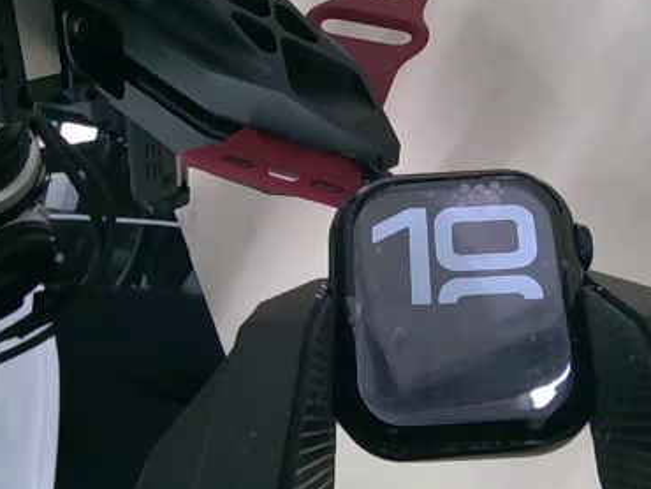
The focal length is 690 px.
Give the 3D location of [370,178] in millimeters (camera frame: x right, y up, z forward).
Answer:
(7, 10, 111)

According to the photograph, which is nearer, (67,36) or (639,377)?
(639,377)

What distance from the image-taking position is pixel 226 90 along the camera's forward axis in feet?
0.359

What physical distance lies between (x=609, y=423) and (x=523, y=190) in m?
0.035

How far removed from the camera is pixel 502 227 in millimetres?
98

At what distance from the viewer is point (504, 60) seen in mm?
182

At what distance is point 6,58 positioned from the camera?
13.0cm

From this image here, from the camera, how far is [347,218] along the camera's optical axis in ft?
0.334

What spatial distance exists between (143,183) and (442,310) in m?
0.101

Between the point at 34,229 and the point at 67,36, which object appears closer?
the point at 67,36

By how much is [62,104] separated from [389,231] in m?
0.082

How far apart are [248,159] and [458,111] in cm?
9.9

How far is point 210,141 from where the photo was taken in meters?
0.116

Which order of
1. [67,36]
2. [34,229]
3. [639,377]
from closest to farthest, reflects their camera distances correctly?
[639,377], [67,36], [34,229]

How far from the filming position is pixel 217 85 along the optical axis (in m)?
0.110

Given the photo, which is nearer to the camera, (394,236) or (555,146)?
(394,236)

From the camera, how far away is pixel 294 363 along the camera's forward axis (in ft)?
0.248

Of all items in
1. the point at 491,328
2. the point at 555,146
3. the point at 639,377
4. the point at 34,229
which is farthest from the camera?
the point at 34,229

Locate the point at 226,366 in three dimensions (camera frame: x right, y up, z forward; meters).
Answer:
(-0.011, -0.013, 0.078)

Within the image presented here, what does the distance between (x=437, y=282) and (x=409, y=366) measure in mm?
12

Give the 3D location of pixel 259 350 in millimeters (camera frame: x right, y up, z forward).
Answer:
(-7, -12, 79)

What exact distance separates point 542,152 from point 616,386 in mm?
99

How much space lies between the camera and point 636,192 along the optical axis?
0.144m
